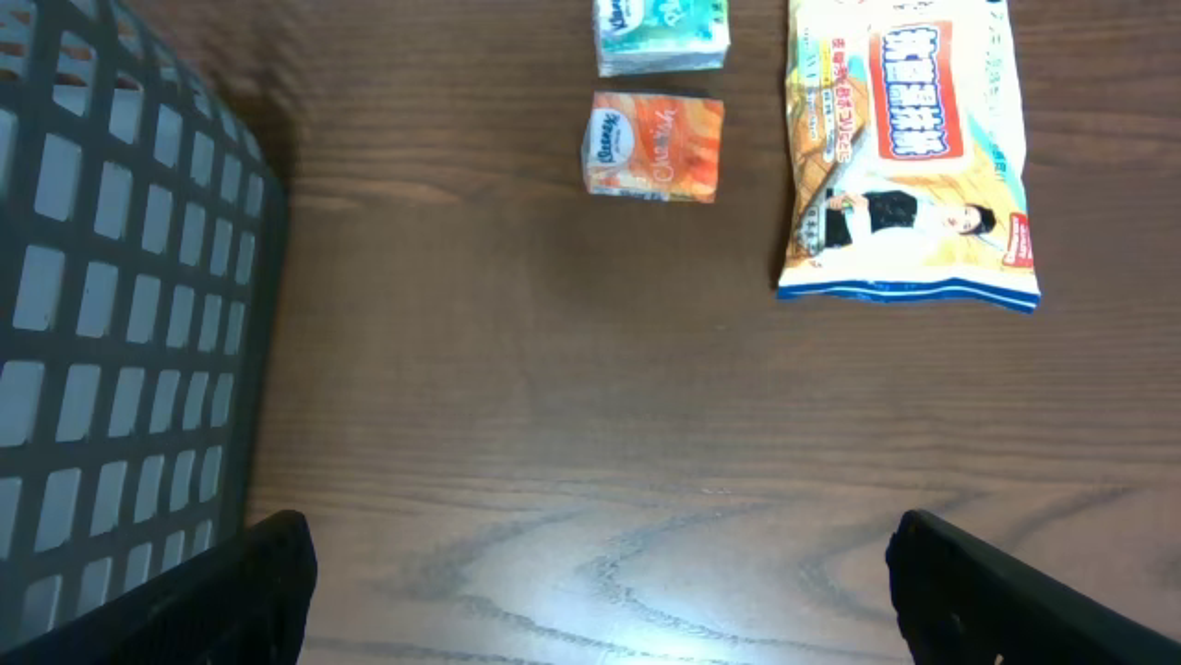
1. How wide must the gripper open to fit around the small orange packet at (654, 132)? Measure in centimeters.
7.3 centimeters
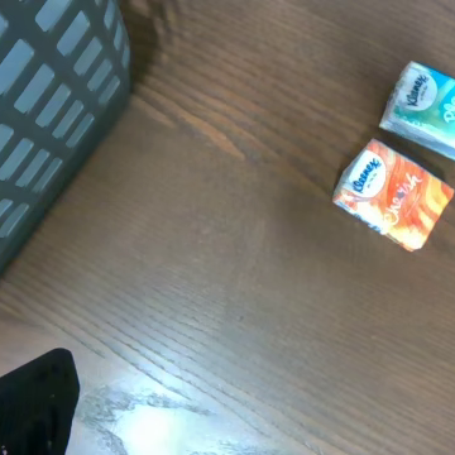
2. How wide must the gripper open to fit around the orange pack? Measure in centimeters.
7.4 centimeters
